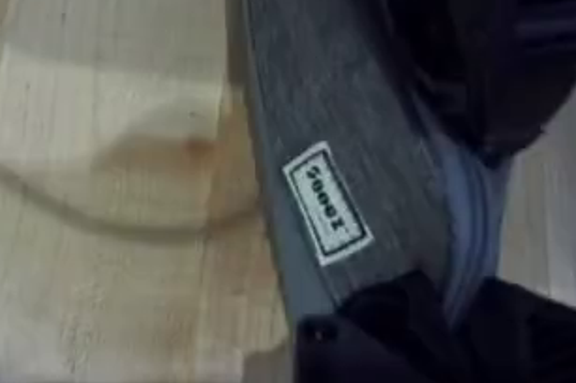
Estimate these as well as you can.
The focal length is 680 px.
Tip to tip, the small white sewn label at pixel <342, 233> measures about three centimetres.
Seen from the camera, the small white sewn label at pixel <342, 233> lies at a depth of twenty centimetres.
